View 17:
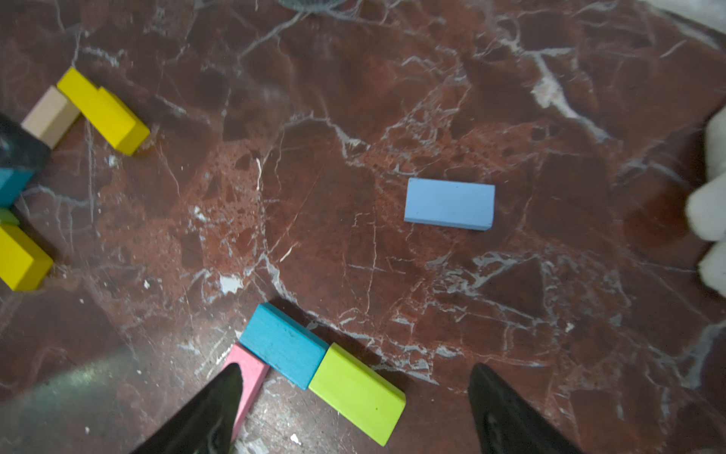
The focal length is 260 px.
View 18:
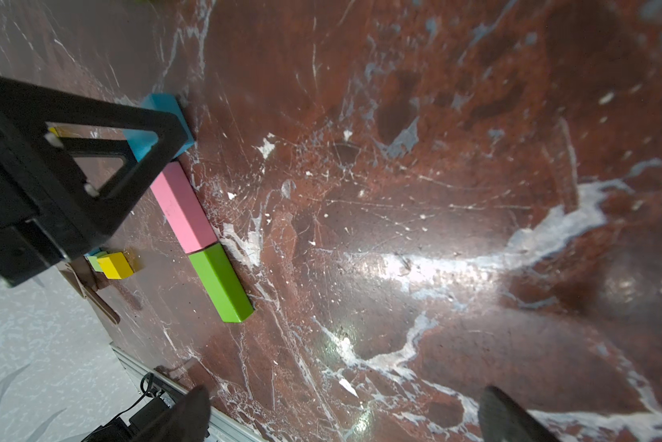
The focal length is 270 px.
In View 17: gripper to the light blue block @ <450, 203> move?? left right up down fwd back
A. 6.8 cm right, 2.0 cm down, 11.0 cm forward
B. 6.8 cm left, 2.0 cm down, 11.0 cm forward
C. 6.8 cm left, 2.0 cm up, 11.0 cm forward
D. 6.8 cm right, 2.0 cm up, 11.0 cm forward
D. 6.8 cm right, 2.0 cm up, 11.0 cm forward
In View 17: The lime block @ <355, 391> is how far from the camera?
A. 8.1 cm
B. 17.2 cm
B. 17.2 cm
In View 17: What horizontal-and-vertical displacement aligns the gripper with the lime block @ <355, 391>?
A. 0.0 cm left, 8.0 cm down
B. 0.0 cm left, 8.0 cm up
A. 0.0 cm left, 8.0 cm down
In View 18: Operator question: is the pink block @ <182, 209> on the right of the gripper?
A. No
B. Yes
A. No
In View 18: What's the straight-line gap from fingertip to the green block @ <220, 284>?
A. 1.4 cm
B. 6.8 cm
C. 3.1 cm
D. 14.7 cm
D. 14.7 cm
